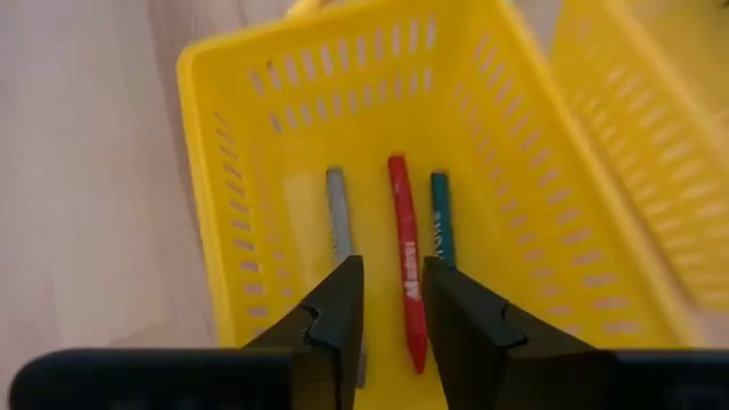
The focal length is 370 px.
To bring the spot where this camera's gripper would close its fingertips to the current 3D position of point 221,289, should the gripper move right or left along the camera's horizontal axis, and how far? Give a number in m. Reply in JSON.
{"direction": "left", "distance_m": 0.049}

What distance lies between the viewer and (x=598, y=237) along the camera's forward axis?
106 millimetres

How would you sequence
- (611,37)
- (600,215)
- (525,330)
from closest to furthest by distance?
(525,330)
(600,215)
(611,37)

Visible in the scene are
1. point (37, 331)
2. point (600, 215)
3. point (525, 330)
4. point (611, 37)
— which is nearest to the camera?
point (525, 330)

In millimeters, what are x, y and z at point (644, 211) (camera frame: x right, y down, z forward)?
(113, 1, 147)

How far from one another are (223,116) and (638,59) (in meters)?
0.141

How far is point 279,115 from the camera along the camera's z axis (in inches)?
5.99

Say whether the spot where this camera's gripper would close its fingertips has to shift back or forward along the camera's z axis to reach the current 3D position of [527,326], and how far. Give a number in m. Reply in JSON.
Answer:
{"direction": "back", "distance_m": 0.043}

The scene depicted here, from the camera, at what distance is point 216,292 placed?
0.102 m

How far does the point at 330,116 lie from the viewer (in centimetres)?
16.0

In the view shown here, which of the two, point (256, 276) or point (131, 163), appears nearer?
point (256, 276)

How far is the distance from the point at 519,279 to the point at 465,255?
22 mm

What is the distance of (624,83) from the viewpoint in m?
0.129

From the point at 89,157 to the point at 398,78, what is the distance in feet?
0.506

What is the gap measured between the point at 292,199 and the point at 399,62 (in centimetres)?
7.3

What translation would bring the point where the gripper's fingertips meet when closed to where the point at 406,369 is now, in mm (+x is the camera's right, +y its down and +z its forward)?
(6, 43, 30)

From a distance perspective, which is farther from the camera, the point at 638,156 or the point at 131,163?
the point at 131,163

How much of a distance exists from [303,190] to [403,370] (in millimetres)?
85

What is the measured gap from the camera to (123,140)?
183mm

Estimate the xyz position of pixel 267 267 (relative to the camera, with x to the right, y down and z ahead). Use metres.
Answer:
(-0.034, 0.021, 0.133)

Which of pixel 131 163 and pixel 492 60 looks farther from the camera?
pixel 131 163

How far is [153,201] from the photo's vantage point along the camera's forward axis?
17.1 centimetres

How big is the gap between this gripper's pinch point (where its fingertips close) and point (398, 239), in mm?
47

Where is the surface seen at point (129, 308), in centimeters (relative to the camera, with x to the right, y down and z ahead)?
(-9.9, 4.3, 15.6)

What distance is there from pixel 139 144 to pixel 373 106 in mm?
117

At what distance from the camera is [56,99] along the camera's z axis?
0.193m

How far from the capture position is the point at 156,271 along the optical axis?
0.161 m
